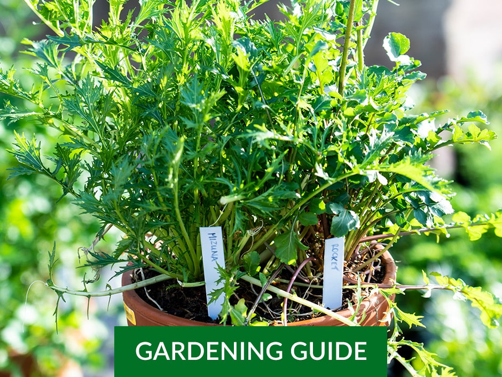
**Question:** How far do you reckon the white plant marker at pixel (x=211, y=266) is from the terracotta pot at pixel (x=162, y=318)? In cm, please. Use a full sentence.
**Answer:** The white plant marker at pixel (x=211, y=266) and the terracotta pot at pixel (x=162, y=318) sit about 7.7 cm from each other.

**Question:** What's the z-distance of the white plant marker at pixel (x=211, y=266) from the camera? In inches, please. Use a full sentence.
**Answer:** The camera is separated from the white plant marker at pixel (x=211, y=266) by 32.0 in.

